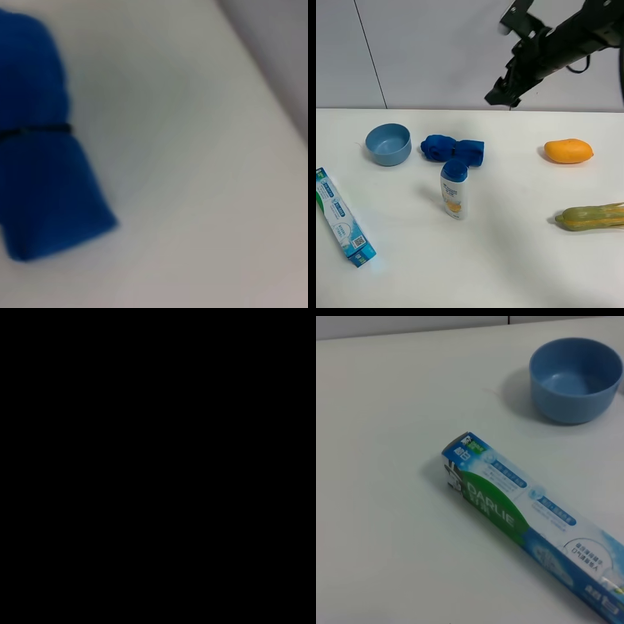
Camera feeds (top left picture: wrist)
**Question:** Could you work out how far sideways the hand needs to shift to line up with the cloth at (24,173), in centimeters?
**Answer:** 7.0 centimeters to the left

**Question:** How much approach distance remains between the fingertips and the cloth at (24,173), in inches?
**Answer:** around 5.8 inches

